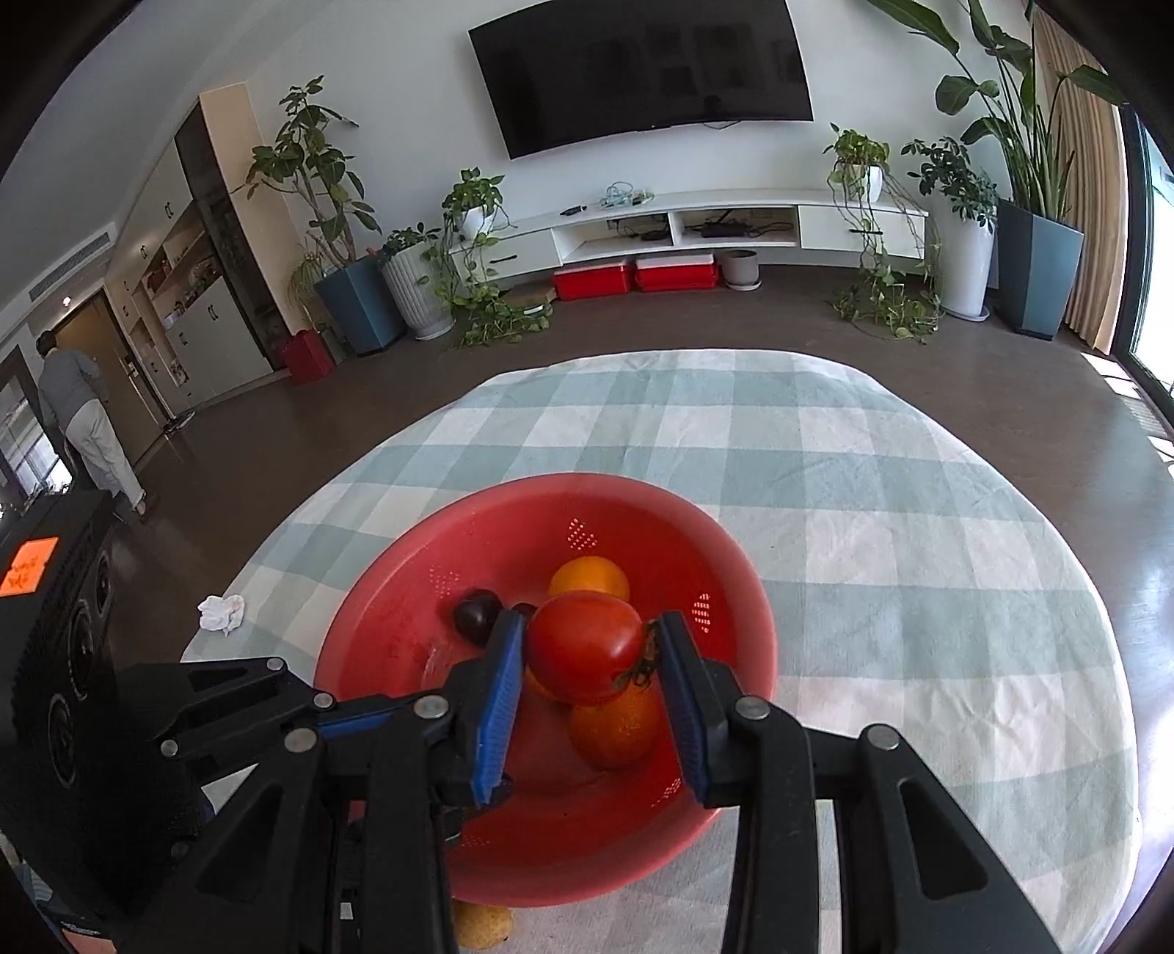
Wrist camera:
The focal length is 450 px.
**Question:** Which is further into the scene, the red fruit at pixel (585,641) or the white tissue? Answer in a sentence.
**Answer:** I think the white tissue.

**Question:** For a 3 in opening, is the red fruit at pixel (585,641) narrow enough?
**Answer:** yes

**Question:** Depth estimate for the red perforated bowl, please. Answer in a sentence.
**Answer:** I'd say 5.3 in.

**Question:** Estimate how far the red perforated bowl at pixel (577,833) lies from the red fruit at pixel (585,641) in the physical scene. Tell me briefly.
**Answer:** approx 3.5 in

